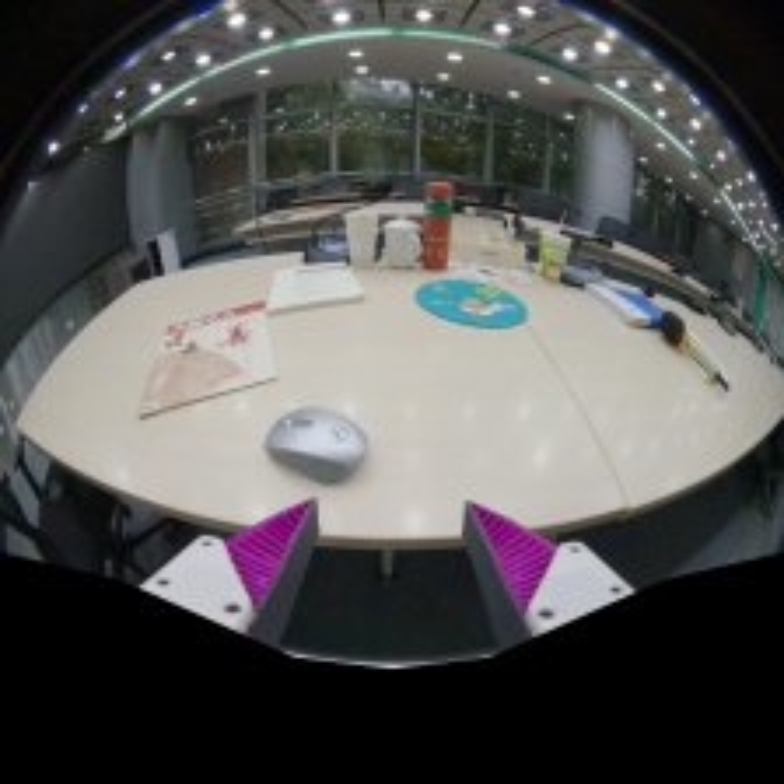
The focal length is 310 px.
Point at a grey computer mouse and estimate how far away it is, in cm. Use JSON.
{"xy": [323, 446], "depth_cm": 24.7}
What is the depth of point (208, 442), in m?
0.282
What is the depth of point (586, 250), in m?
1.655
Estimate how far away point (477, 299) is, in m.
0.567
